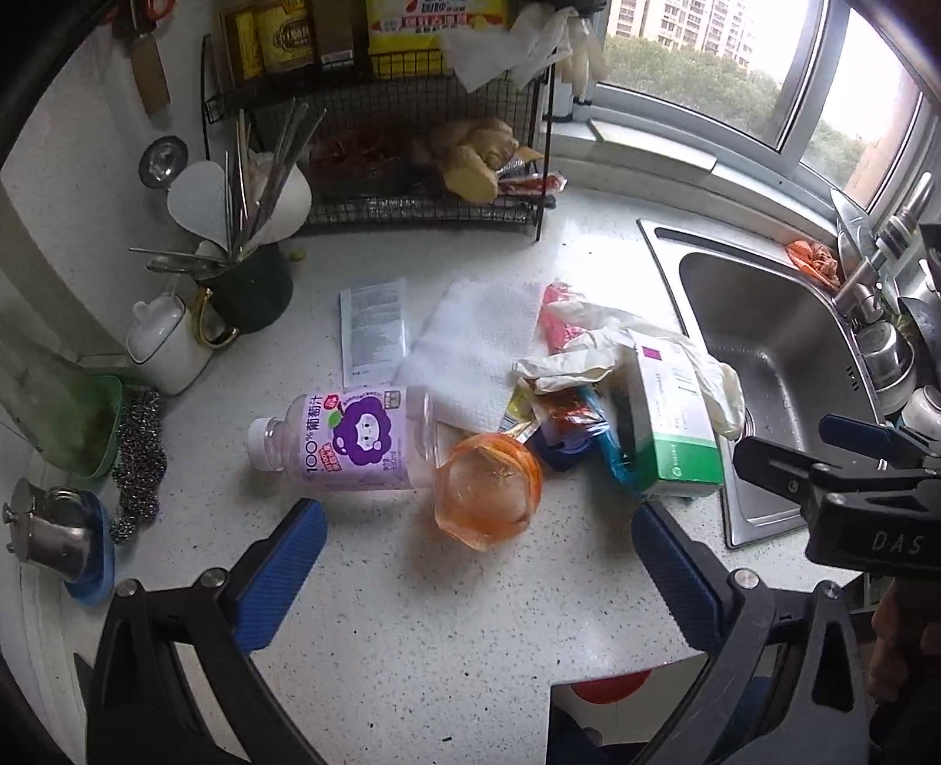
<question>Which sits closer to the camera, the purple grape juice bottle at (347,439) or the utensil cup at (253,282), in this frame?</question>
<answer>The purple grape juice bottle.</answer>
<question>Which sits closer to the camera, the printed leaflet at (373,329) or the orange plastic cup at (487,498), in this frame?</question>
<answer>The orange plastic cup.</answer>
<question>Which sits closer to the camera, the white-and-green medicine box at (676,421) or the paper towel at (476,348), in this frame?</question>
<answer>The white-and-green medicine box.</answer>
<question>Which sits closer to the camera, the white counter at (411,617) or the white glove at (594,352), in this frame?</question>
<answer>The white counter.</answer>
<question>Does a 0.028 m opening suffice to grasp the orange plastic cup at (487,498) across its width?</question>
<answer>No.</answer>
